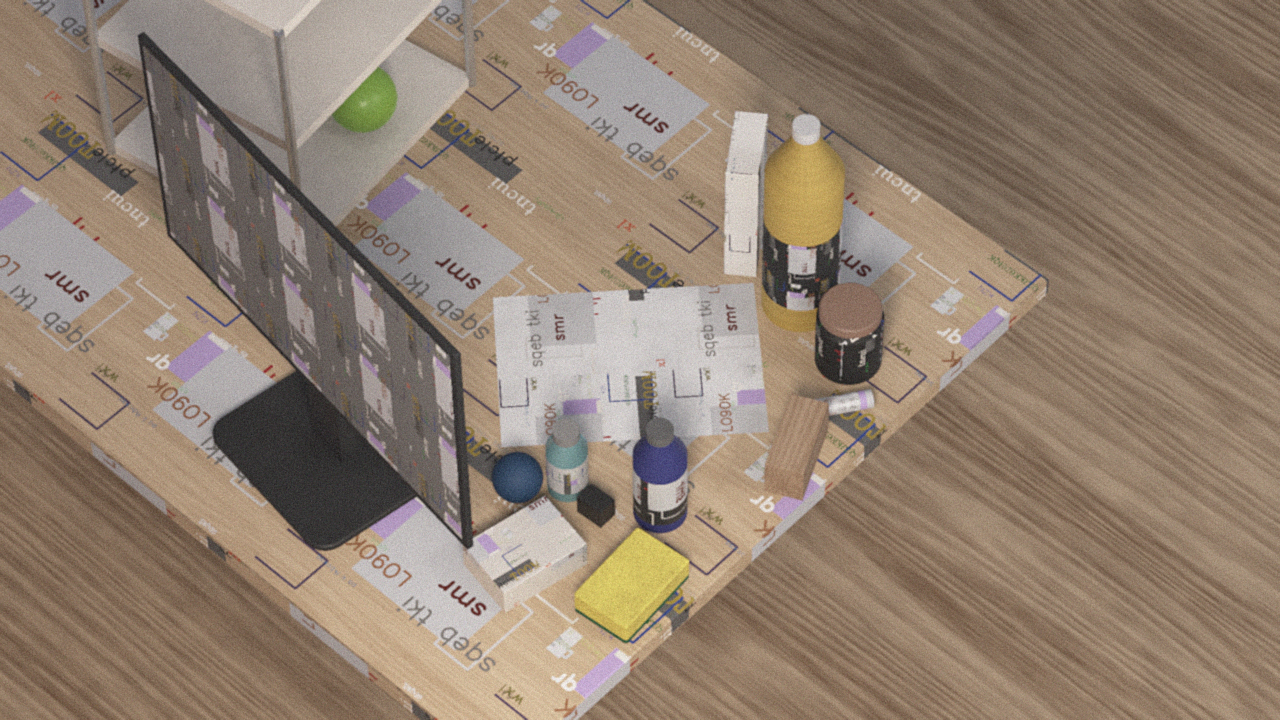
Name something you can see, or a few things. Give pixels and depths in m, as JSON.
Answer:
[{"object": "ball", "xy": [517, 477], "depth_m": 4.750}, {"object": "bottle", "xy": [801, 226], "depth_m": 4.780}]

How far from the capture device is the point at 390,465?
4657 mm

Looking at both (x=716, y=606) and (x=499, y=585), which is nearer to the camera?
(x=499, y=585)

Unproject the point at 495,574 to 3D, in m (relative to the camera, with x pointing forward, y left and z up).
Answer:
(4.688, 0.155, -0.230)

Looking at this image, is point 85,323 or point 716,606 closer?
point 85,323

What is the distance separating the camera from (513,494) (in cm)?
475.7

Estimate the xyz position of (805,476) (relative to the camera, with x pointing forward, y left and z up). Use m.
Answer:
(4.770, -0.181, -0.127)

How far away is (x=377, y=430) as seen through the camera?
4630mm

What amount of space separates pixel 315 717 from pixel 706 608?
537 mm

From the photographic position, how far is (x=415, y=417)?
4513 millimetres

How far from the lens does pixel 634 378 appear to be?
489.4 centimetres

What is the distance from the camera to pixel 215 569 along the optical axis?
582.1 centimetres

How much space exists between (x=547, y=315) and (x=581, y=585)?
1.291ft

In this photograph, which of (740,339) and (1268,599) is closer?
(740,339)

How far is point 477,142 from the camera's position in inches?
200.92

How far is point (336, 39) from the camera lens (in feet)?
16.172

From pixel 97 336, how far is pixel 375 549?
43.8 centimetres

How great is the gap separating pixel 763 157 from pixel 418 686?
2.383ft
